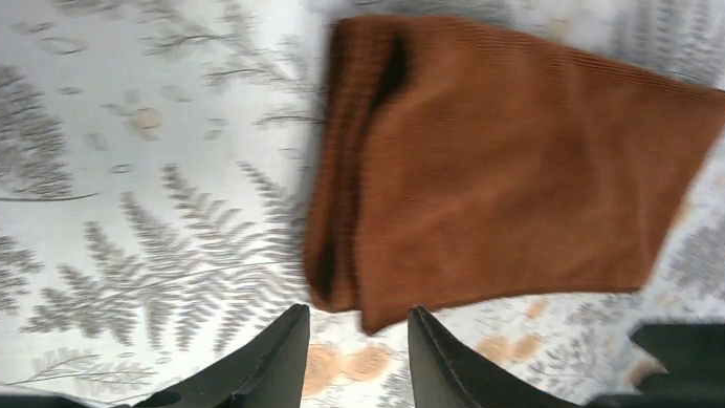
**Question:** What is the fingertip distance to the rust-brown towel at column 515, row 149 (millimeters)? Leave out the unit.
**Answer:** 141

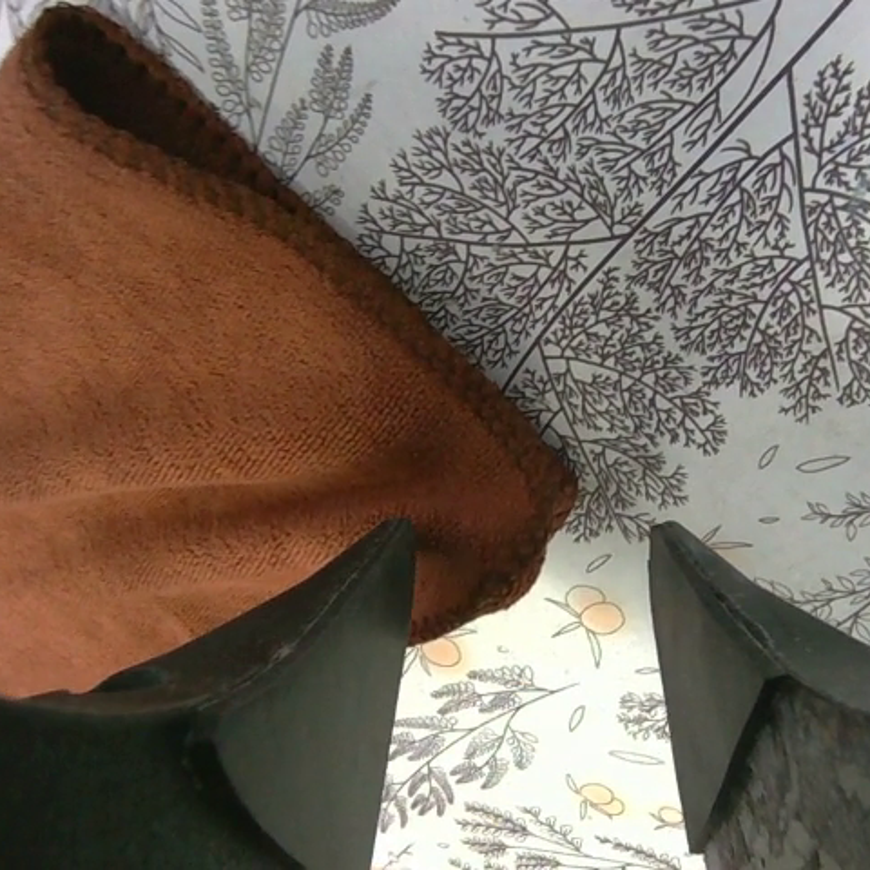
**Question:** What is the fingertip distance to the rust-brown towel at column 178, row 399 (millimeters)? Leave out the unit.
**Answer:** 85

